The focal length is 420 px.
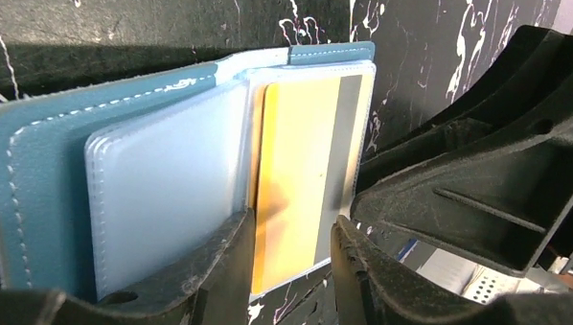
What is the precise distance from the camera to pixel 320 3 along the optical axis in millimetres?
150

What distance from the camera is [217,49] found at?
12.1 centimetres

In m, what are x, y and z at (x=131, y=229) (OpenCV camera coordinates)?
(-0.037, 0.016, 0.100)

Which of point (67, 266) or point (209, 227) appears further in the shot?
point (209, 227)

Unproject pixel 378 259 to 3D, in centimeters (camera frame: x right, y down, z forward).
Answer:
(2.2, 2.3, 9.9)

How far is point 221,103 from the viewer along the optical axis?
115 millimetres

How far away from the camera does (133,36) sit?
0.326ft

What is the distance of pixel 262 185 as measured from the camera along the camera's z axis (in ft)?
0.47

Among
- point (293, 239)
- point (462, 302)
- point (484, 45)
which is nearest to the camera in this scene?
point (462, 302)

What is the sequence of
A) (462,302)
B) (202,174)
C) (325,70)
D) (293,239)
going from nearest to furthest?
(462,302) < (202,174) < (325,70) < (293,239)

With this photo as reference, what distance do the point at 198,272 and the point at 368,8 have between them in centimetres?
13.6

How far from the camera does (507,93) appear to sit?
0.623ft

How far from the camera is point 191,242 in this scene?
12.1cm

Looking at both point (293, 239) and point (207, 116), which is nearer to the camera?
point (207, 116)

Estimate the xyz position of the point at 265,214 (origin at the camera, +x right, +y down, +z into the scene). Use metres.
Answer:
(-0.007, 0.019, 0.150)

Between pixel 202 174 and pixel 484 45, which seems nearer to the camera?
pixel 202 174

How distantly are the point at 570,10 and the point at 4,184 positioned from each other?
710mm

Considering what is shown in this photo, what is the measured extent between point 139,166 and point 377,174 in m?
0.12

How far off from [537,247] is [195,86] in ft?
0.49

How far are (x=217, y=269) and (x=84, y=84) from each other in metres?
0.05

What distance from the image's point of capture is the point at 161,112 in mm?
100

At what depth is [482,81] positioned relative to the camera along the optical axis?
199 millimetres

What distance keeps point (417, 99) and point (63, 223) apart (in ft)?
0.72
